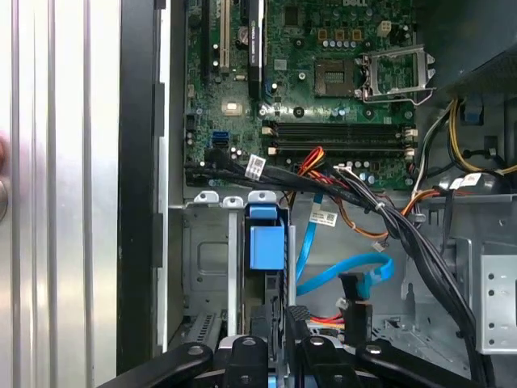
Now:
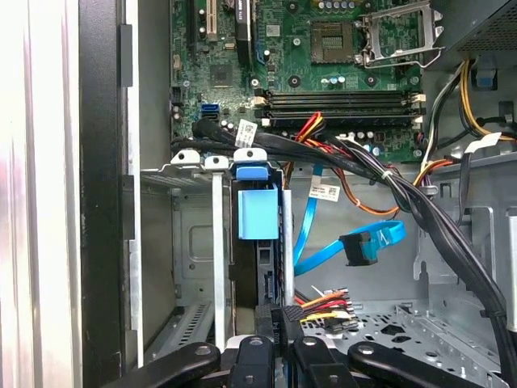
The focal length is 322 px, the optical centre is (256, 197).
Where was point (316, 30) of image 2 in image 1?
[319, 65]
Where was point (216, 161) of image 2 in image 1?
[232, 201]
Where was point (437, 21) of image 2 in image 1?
[430, 64]
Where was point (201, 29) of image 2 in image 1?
[215, 62]
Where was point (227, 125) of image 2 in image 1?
[236, 152]
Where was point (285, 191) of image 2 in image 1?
[290, 227]
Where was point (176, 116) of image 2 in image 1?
[189, 142]
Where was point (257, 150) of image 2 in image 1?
[268, 193]
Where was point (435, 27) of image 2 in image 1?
[428, 70]
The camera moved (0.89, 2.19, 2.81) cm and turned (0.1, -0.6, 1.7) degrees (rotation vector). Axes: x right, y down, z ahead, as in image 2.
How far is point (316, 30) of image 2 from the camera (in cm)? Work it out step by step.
In image 1: (319, 65)
Lens distortion: small
With the camera's turn undone = (319, 65) rotated by (-0.1, 0.6, -1.7) degrees = (319, 64)
Disparity in y = 64 − 30 = 34 px
Pixels from centre = 64 − 197 = -133 px
Depth = (focal length × move down − pixels from centre × move ahead) / disparity = (322 × 2.19 − (-133) × 2.81) / 34 = (705.18 − (-373.73)) / 34 = 1078.91 / 34 = 31.7 cm
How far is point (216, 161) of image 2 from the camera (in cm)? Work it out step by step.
In image 1: (232, 201)
Lens distortion: small
With the camera's turn undone = (232, 201) rotated by (-0.1, 0.6, -1.7) degrees = (236, 202)
Disparity in y = 202 − 161 = 41 px
Pixels from centre = 202 − 197 = 5 px
Depth = (focal length × move down − pixels from centre × move ahead) / disparity = (322 × 2.19 − 5 × 2.81) / 41 = (705.18 − 14.05) / 41 = 691.13 / 41 = 16.9 cm
